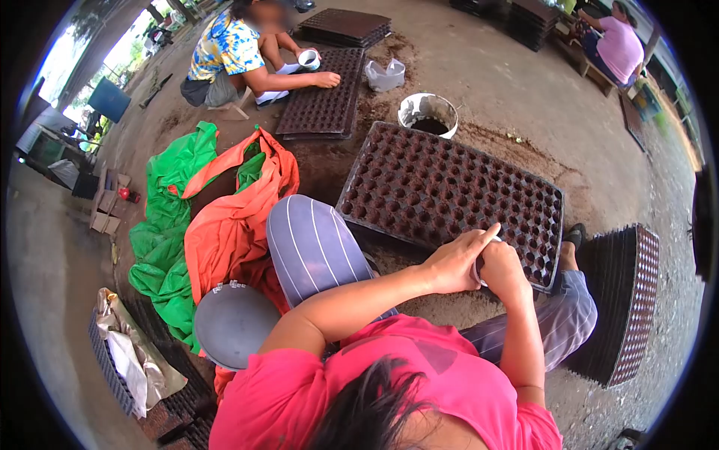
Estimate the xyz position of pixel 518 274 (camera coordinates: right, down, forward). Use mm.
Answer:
(248, 79, 297)

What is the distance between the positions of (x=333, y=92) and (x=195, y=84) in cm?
69.2

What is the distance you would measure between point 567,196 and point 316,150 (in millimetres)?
1176

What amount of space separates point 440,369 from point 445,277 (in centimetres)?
16.2

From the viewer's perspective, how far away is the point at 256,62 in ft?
2.253

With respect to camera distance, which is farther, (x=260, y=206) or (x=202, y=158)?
(x=202, y=158)

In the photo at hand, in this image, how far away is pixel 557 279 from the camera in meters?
0.449

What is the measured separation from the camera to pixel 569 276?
1.426ft

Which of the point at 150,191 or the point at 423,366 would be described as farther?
the point at 150,191

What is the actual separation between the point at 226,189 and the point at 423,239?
0.972m

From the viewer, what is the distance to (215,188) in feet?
3.260

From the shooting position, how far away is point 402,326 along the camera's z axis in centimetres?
40.1

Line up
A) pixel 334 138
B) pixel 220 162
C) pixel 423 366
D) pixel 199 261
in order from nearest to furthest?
pixel 423 366
pixel 199 261
pixel 334 138
pixel 220 162

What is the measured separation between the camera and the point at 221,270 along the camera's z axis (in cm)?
63.5

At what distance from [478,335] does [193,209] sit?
1361 millimetres

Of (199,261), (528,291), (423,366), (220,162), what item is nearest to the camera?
(423,366)

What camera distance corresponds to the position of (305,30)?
131.9cm

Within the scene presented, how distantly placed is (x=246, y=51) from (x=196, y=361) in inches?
59.11

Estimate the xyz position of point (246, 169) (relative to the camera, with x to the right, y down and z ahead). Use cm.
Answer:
(-47.6, -22.5, 85.2)

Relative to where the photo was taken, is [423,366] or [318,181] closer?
[423,366]

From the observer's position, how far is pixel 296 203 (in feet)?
1.297

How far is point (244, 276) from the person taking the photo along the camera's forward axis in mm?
748

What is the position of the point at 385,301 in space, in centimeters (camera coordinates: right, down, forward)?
(3.7, 12.2, 34.8)
